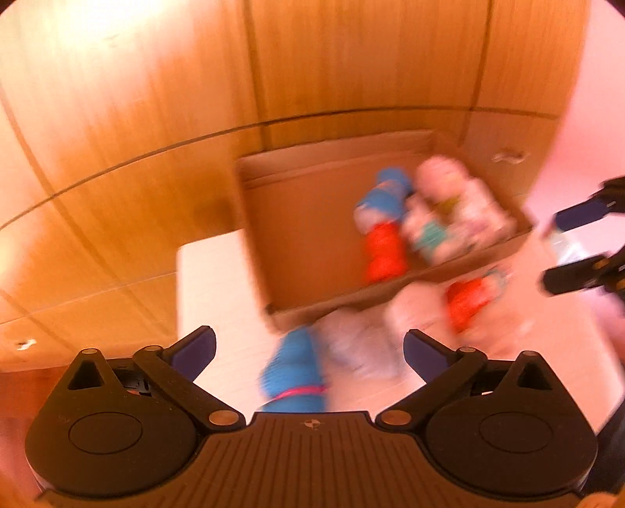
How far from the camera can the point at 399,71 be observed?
12.11 inches

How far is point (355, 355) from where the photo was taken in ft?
0.716

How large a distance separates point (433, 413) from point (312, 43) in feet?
1.149

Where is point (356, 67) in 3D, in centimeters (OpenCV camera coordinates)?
(5.2, -24.4, 29.6)

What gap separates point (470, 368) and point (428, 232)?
0.697 feet

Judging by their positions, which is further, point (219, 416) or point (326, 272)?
point (326, 272)

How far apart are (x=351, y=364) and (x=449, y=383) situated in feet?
0.501

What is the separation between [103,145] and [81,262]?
24.0cm

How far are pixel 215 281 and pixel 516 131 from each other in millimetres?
567

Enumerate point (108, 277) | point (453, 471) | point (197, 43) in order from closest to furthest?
point (453, 471)
point (197, 43)
point (108, 277)

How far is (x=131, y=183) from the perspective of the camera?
334mm

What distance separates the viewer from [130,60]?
0.212 metres

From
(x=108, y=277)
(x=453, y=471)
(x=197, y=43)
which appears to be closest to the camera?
(x=453, y=471)

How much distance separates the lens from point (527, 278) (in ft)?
0.915

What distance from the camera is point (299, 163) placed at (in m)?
0.376

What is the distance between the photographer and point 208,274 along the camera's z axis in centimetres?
29.9

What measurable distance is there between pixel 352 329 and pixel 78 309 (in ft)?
1.998

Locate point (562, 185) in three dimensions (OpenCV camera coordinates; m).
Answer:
(0.625, -0.210, 0.524)

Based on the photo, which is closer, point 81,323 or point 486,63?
point 486,63

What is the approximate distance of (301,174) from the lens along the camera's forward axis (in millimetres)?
385

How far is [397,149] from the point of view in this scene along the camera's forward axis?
1.306ft

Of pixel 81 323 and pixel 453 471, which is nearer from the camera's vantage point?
pixel 453 471

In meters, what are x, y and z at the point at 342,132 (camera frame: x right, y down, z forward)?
(0.040, -0.183, 0.367)
